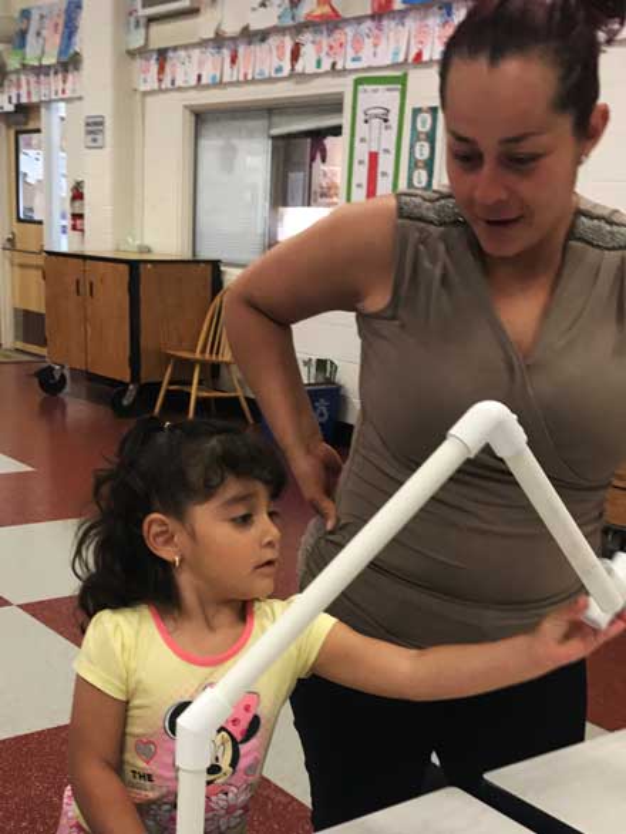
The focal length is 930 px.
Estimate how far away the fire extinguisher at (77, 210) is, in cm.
668.8
